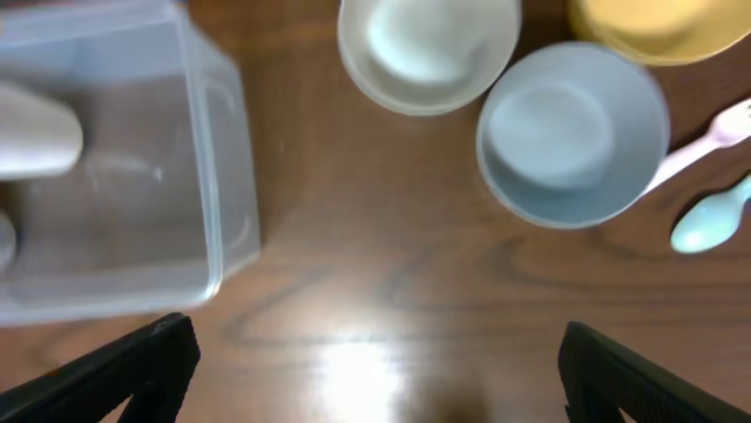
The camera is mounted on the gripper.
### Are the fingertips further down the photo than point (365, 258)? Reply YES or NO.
YES

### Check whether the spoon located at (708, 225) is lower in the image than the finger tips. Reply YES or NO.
NO

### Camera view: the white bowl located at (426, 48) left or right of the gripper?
right

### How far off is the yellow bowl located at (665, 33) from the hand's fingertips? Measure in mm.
330

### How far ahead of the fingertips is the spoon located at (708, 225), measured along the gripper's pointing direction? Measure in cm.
17.8

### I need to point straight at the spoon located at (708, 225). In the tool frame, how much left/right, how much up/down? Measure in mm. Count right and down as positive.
[246, 54]

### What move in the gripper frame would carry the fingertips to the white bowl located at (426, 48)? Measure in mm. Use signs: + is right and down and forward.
[41, -62, 253]

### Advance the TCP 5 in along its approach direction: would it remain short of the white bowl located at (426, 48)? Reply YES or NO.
YES

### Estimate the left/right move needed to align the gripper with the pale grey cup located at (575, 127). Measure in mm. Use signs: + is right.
154

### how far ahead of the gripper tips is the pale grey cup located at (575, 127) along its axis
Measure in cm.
22.0

